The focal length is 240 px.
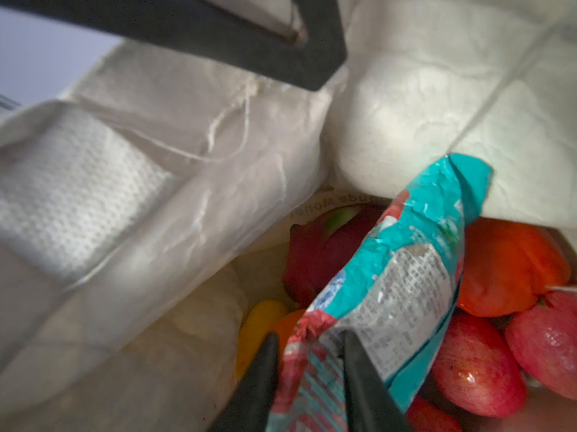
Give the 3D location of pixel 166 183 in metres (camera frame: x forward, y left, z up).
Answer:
(0.071, 0.034, 0.009)

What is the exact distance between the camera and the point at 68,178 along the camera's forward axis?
6.6 cm

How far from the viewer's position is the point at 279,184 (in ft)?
0.33

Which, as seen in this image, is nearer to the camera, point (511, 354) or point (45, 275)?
point (45, 275)

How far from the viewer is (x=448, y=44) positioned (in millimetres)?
78

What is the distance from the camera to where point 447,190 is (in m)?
0.10

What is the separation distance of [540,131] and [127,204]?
5.41 inches

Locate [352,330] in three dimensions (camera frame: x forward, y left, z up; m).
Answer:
(0.090, -0.024, -0.040)

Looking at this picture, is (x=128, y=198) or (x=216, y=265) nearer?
(x=128, y=198)

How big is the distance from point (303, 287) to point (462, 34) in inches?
6.57

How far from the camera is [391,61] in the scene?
0.297 feet

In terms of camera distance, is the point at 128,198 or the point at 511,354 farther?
the point at 511,354

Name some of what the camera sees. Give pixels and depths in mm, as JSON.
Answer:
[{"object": "dragon fruit", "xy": [319, 254], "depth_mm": 188}, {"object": "yellow fruit", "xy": [259, 322], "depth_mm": 205}, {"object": "orange-red fruit", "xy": [507, 261], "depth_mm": 135}]

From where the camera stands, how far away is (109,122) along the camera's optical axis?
65 mm

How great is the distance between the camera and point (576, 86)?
0.07 metres

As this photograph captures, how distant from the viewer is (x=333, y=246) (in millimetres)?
185

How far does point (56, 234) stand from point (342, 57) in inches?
3.57

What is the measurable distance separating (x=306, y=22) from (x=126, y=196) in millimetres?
65
